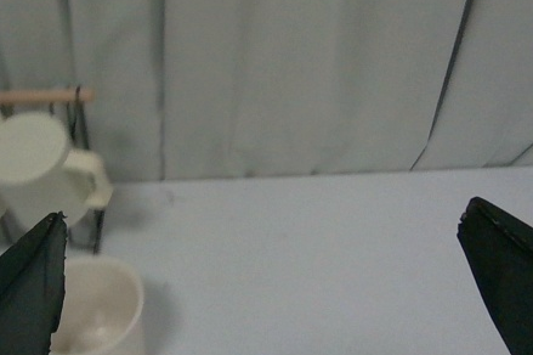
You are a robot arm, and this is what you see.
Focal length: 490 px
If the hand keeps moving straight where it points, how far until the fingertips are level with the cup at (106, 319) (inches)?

8.3

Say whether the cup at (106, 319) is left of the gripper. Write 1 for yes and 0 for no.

1

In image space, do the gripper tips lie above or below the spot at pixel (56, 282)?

above

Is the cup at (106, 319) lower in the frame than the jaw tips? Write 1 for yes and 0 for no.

1

